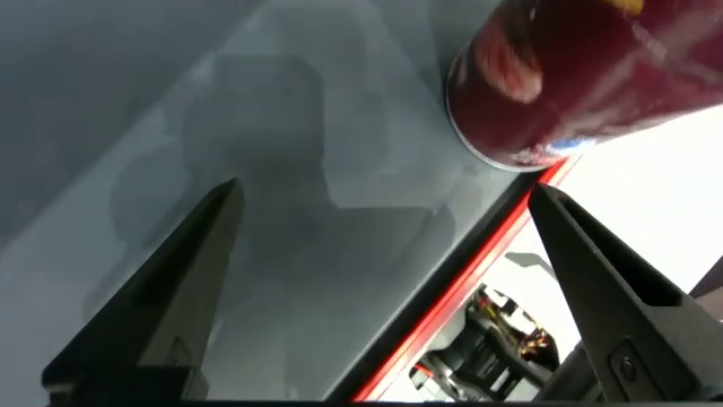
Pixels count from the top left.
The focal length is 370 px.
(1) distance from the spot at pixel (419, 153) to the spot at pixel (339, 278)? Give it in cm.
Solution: Approximately 6.7 centimeters
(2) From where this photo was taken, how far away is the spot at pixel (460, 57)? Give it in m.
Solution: Approximately 0.160 meters
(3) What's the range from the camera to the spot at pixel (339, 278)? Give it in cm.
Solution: Approximately 16.1 centimeters
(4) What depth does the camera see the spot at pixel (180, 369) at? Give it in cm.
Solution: Approximately 6.6 centimeters
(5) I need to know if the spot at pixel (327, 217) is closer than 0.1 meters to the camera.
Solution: No
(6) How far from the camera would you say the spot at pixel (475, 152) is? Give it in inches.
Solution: Approximately 6.7 inches
